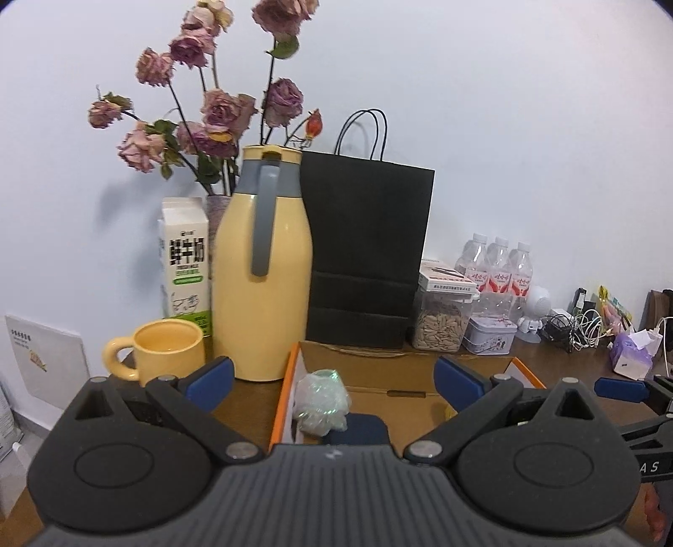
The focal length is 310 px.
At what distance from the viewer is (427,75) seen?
1.767ft

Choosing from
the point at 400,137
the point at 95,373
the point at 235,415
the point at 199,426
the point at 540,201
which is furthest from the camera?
the point at 95,373

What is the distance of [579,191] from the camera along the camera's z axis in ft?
2.04

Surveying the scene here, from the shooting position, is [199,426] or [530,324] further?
[530,324]

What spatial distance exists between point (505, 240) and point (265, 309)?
1.778 feet

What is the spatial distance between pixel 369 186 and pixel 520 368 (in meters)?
0.37

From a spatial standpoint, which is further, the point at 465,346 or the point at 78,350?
the point at 78,350

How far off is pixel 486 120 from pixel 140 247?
2.690 ft

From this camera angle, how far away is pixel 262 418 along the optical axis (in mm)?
344

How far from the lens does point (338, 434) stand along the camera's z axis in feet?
0.98

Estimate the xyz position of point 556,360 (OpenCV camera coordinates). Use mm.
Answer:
(503, 179, 563)

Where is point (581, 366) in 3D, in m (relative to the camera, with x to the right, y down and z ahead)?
(0.561, 0.194, 0.530)

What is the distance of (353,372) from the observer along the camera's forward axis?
1.362ft

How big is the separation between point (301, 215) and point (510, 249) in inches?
20.66

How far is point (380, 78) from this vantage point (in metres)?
0.54

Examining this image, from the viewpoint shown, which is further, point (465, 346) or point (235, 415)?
point (465, 346)

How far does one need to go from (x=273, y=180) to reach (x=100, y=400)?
283mm

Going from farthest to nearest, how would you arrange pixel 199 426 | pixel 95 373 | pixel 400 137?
pixel 95 373 > pixel 400 137 > pixel 199 426

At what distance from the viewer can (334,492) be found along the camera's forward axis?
47 mm

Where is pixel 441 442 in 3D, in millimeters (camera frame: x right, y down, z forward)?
(25, 37, 62)

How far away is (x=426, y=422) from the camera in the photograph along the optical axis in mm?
367

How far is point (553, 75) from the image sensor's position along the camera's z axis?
0.53 meters

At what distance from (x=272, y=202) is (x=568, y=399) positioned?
0.31 m
